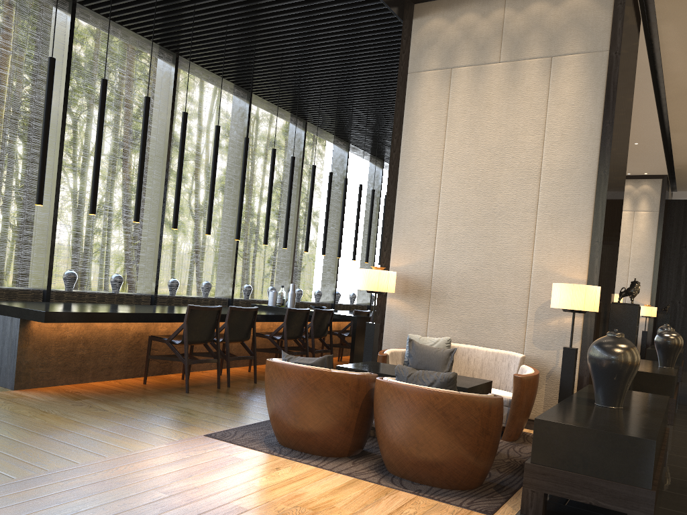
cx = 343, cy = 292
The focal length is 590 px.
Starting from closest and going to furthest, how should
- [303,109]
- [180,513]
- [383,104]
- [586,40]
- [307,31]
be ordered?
[180,513]
[586,40]
[307,31]
[383,104]
[303,109]

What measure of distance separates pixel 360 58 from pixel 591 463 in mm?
5810

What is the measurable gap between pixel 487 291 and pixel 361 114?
16.7ft

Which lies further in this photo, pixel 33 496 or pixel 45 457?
pixel 45 457

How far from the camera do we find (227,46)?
7.33 meters

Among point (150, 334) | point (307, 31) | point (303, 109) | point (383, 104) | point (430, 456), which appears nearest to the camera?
point (430, 456)

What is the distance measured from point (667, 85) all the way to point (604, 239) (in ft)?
15.3

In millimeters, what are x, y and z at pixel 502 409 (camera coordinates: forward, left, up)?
(3494, -937, -687)

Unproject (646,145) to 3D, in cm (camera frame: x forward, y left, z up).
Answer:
(1070, -546, 266)

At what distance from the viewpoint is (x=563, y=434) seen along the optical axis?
3.08 metres

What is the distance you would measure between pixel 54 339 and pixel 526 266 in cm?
429

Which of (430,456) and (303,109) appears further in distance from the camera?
(303,109)

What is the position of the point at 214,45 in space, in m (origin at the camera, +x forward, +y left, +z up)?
(7.31, 1.59, 3.04)

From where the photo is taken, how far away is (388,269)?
6.16m

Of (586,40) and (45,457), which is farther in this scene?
(586,40)

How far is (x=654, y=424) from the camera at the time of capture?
10.8ft

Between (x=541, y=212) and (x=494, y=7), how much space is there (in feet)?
6.74

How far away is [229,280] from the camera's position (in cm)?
904

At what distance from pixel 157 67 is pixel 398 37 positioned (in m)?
3.11

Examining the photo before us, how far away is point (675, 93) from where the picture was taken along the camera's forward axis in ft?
28.4

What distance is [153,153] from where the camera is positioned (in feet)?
24.9

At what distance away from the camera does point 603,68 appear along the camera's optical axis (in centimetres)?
518

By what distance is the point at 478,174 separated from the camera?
225 inches
